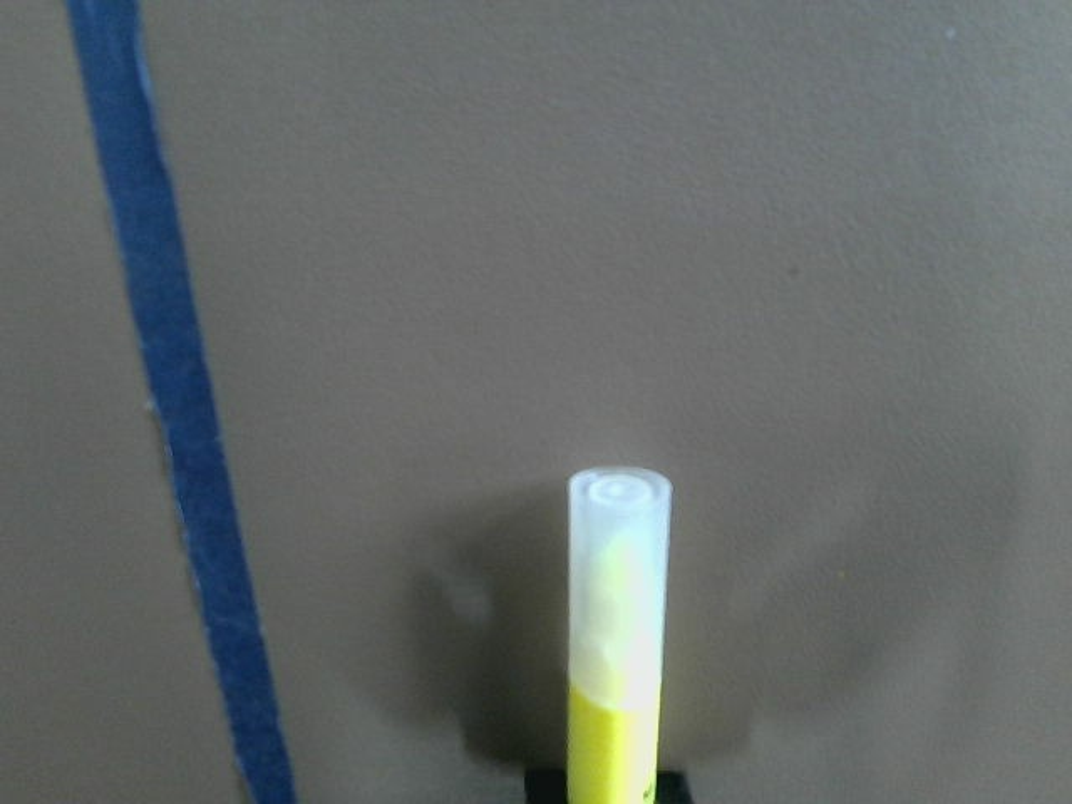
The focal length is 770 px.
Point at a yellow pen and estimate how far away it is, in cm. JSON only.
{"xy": [617, 654], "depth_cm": 12.4}
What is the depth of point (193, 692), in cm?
14.3
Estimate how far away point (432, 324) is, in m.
0.121
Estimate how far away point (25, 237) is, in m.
0.117
